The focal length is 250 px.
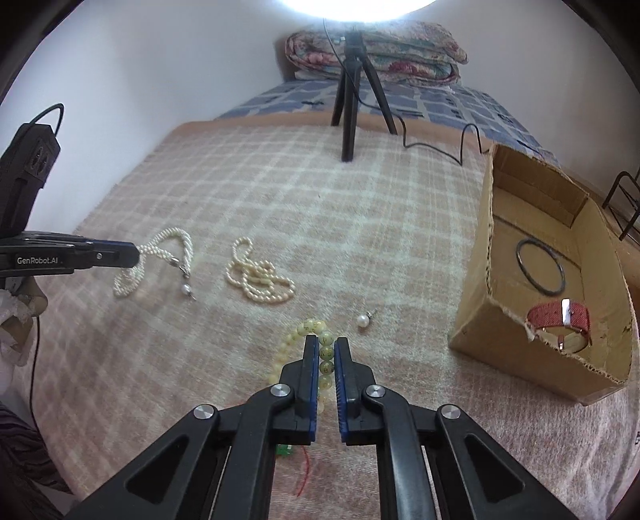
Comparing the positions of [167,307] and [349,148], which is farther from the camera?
[349,148]

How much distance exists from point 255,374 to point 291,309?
5.5cm

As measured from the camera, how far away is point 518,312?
15.3 centimetres

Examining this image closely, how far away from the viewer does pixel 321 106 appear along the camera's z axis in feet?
1.659

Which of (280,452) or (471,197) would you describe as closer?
(280,452)

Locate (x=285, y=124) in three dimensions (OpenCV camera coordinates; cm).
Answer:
(-6.9, -29.7, 40.7)

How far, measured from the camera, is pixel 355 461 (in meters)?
0.118

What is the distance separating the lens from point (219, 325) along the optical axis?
7.02 inches

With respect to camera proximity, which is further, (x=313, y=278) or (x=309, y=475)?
(x=313, y=278)

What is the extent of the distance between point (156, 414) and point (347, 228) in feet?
0.763

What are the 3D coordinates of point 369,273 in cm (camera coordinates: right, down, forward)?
(3.8, -0.4, 19.5)

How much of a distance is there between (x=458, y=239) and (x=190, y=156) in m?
0.458

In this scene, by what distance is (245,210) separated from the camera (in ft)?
0.844

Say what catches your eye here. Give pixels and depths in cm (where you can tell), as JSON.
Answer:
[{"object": "black tripod", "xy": [352, 99], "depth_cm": 27.0}, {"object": "loose pearl earring", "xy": [363, 320], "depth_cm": 16.7}, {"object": "dark bangle", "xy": [540, 267]}, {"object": "open cardboard box", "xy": [492, 256]}, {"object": "red watch strap", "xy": [557, 320]}, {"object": "thin pearl strand", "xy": [257, 278]}]

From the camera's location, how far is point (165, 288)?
20.4 cm

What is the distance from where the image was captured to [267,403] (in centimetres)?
7.0

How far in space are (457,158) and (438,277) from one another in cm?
24.3

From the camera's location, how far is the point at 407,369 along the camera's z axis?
14.8 centimetres
